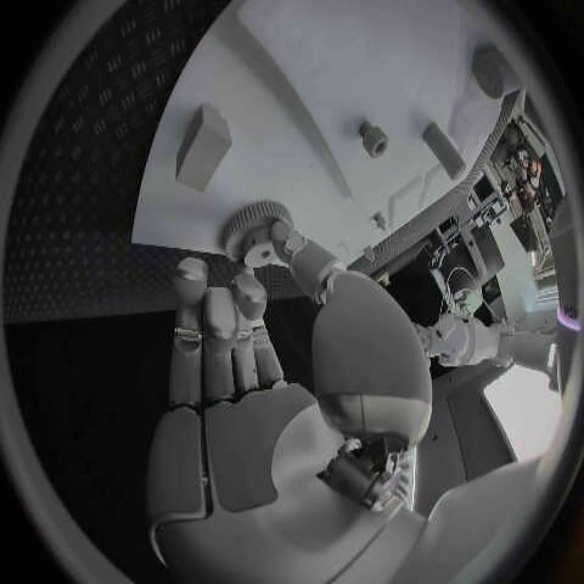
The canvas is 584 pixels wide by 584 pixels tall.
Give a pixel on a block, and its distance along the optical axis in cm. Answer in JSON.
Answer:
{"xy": [203, 145], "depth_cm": 4.1}

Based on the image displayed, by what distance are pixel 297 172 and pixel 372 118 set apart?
56 millimetres

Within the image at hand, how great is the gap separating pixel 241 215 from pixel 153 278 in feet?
0.335

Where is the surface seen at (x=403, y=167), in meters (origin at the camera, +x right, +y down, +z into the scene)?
(0.113, -0.097, 0.119)

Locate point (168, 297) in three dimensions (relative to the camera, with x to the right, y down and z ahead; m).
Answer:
(-0.141, 0.006, 0.165)

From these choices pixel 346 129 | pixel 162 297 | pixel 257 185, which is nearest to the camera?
pixel 346 129

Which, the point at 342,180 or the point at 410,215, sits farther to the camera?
the point at 410,215

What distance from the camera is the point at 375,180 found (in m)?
0.122

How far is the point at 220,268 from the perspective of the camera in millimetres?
167

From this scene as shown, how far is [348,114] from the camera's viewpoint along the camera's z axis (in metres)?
0.062

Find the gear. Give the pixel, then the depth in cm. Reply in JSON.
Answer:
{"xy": [250, 224], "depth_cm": 11.1}

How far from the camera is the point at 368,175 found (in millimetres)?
112

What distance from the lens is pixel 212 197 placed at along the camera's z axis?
0.298 feet

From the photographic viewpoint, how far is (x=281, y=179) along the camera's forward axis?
0.102 meters

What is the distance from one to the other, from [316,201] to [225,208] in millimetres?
79

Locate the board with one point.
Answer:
[304,73]

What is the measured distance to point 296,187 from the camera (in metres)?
0.114

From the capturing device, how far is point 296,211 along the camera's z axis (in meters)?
0.138

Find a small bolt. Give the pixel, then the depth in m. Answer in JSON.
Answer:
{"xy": [372, 136], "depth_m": 0.064}

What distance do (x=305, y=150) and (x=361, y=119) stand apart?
0.037 m

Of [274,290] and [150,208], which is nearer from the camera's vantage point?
[150,208]
